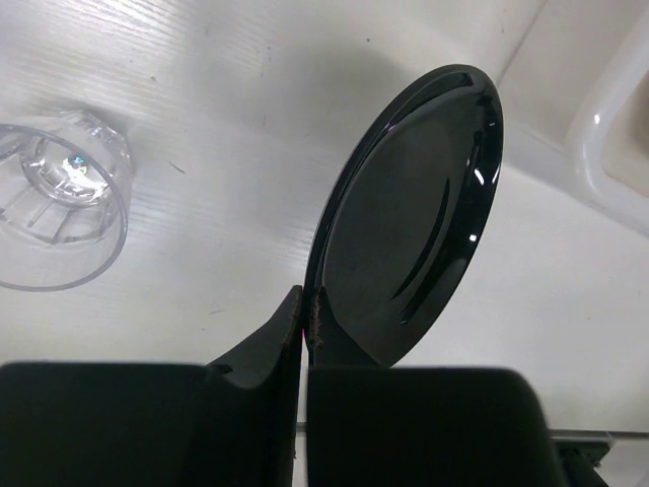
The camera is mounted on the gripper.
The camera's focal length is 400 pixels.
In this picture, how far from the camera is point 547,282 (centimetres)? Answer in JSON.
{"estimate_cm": 43.1}
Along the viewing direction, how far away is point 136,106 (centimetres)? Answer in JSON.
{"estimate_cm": 24.8}
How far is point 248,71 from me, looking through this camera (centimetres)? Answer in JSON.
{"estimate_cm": 25.5}
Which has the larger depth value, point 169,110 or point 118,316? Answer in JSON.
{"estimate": "point 118,316"}
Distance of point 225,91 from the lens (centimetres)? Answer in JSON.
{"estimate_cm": 25.7}
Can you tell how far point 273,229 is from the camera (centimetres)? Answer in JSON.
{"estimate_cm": 31.5}
